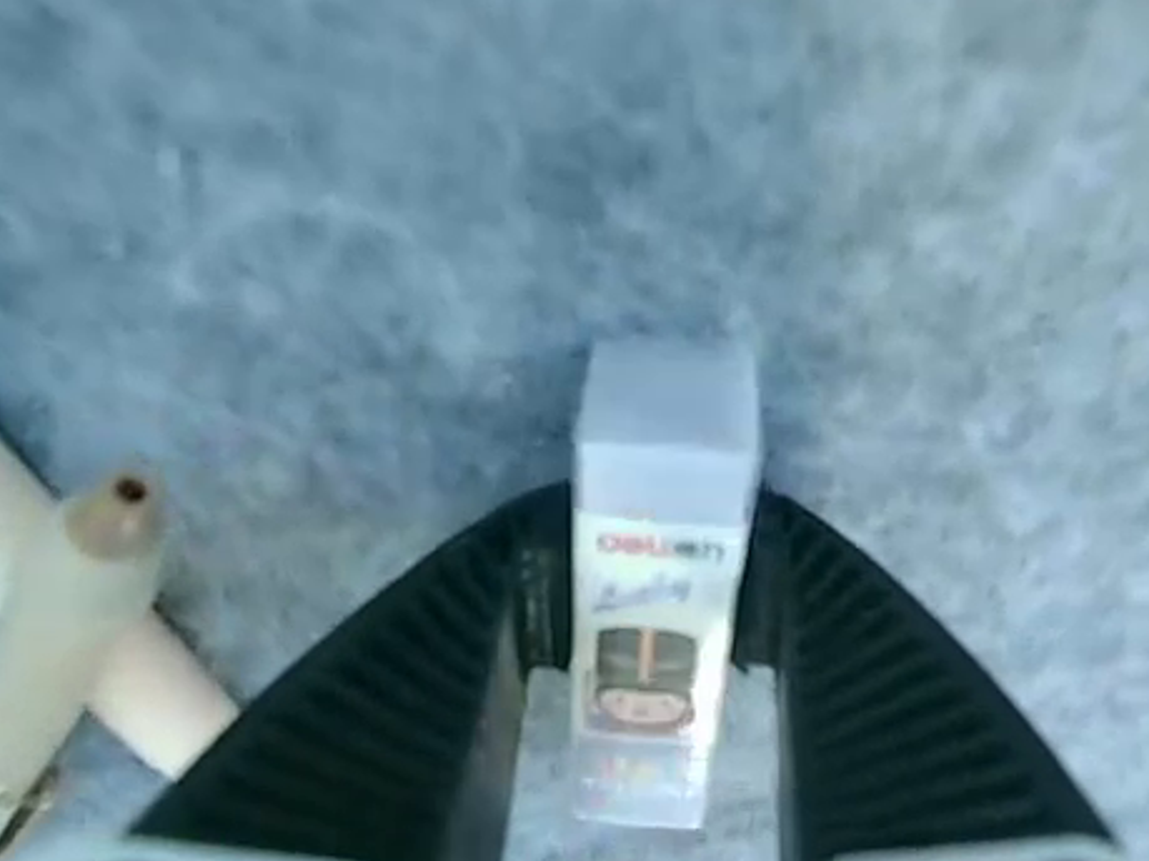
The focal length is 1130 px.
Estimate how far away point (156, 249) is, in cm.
10.4
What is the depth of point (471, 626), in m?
0.102
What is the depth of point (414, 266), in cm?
10.4
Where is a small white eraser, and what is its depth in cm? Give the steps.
Location: (662, 584)
Edges: (572, 582), (737, 587)
Span in pixels = sqrt((737 - 572)**2 + (587 - 582)**2) = 165 px
True span ~ 1.6 cm
Depth = focal length * true span / span in pixels = 1130 * 1.6 / 165 = 11.0 cm
